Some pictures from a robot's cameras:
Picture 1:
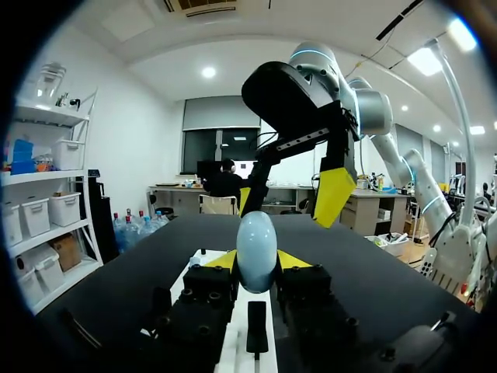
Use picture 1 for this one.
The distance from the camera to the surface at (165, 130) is 2.61 m.
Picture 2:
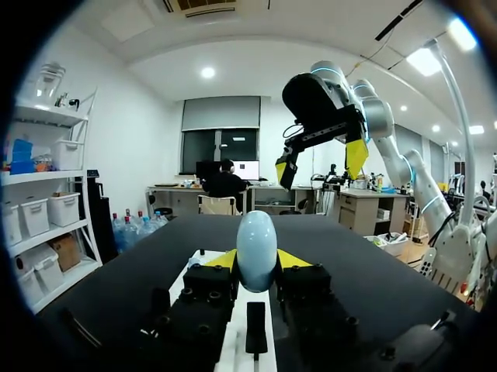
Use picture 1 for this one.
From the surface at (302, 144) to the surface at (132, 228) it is 1.80 m.
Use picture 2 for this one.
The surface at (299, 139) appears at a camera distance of 0.24 m.
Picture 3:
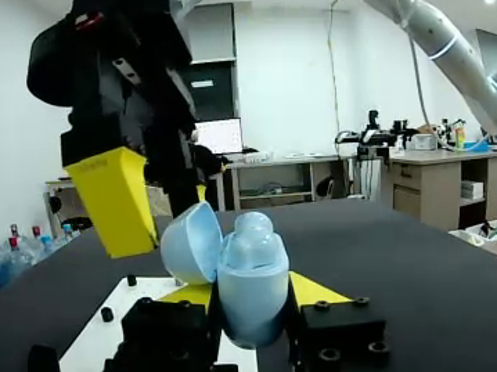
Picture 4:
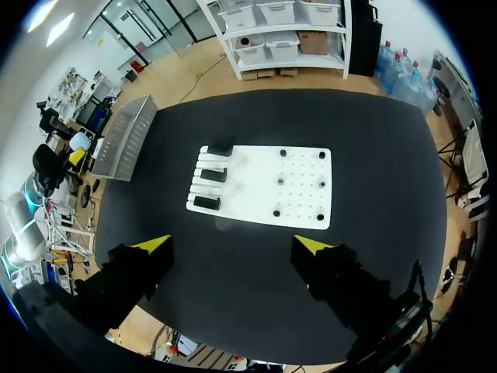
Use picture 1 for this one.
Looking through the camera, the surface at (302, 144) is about 0.18 m away.
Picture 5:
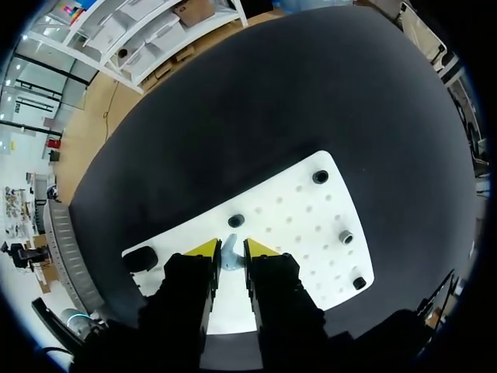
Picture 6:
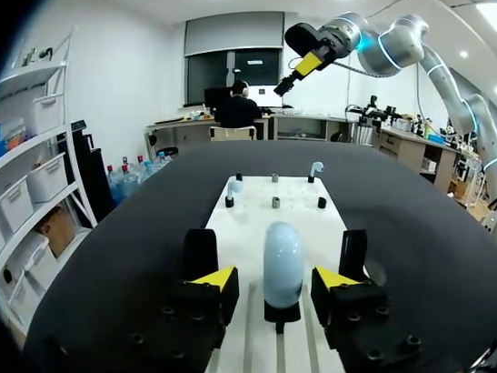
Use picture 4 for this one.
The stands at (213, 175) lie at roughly 0.33 m from the camera.
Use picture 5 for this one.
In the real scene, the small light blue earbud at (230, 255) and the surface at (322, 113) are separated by 0.15 m, point to point.
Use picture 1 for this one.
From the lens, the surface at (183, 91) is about 2.35 m away.
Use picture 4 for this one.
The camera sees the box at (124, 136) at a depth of 0.60 m.
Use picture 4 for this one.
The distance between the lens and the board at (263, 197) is 0.31 m.
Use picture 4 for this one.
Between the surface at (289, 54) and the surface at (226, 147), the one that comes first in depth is the surface at (226, 147).
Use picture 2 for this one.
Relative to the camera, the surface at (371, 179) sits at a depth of 2.10 m.
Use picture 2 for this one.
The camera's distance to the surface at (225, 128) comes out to 2.85 m.
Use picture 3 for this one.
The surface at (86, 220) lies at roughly 2.09 m from the camera.
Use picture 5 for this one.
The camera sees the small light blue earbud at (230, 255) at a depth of 0.10 m.
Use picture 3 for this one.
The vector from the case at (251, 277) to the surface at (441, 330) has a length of 0.21 m.
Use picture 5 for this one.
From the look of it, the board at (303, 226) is 0.13 m from the camera.
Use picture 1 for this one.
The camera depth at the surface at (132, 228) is 1.31 m.
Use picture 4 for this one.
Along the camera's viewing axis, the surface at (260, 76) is 1.45 m out.
